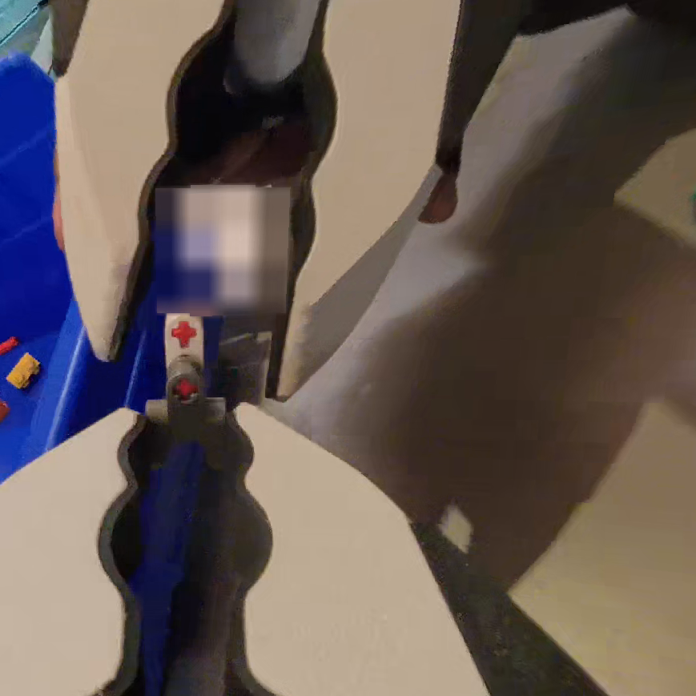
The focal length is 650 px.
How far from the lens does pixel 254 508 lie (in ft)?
0.309

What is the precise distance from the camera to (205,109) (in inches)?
6.72

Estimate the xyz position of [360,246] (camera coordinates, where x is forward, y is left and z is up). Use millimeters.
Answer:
(138, 0, 18)

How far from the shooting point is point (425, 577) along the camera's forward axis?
8.7 cm

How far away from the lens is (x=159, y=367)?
0.228 metres

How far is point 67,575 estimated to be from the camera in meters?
0.075

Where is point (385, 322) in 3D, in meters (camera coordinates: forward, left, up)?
(0.295, -0.011, 0.007)

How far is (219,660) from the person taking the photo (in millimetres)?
219

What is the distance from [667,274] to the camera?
26.5 cm

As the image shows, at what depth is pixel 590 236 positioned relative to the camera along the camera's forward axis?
11.29 inches

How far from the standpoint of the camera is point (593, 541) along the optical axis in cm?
21.2
